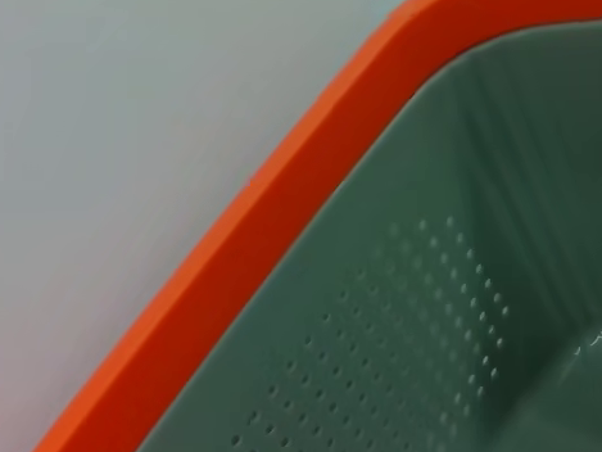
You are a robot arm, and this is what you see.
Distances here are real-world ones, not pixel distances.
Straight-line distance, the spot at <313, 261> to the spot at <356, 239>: 19 mm.
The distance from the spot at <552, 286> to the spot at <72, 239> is 203 mm.
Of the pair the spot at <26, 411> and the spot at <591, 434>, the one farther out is the spot at <591, 434>.
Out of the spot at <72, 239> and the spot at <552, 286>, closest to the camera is the spot at <72, 239>.
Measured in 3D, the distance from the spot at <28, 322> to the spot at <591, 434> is 236 mm.
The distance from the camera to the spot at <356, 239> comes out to 264 mm.
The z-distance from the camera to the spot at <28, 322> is 234 mm.
